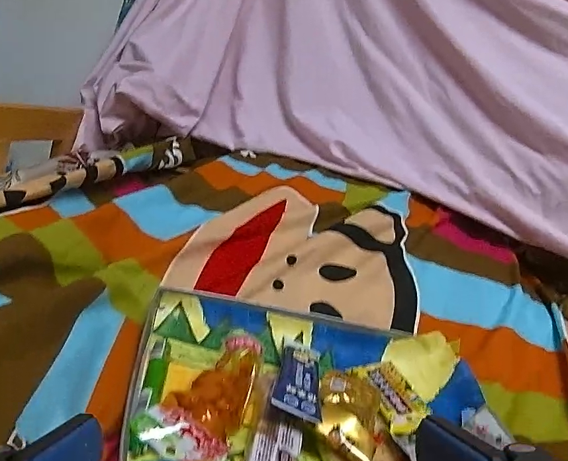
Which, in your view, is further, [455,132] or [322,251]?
[455,132]

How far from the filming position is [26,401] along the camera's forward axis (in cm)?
27.8

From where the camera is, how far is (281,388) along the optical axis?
14.96 inches

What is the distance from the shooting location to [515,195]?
28.02 inches

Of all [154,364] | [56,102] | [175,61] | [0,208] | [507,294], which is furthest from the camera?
[56,102]

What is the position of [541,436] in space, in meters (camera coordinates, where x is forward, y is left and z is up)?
(0.465, -0.296, -0.221)

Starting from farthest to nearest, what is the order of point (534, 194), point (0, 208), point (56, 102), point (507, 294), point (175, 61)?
point (56, 102), point (175, 61), point (534, 194), point (507, 294), point (0, 208)

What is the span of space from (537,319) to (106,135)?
29.31 inches

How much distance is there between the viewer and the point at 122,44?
2.795ft

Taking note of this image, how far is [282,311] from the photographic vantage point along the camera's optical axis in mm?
519

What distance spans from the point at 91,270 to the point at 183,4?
2.074 ft

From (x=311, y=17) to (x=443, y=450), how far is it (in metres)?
0.909

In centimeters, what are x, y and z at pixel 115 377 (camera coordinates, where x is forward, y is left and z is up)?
(37.7, 14.0, -12.0)

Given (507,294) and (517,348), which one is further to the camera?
(507,294)

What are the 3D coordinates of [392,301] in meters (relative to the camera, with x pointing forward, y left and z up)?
(0.598, -0.135, -0.086)

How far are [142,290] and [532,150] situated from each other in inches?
24.15

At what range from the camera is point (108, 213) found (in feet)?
1.775

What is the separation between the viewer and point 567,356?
55.8 centimetres

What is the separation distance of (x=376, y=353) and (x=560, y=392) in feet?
0.843

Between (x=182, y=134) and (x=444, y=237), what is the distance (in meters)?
0.483

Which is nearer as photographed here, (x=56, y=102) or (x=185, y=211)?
(x=185, y=211)

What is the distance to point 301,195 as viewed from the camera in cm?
68.8

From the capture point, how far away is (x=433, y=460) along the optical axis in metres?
0.119
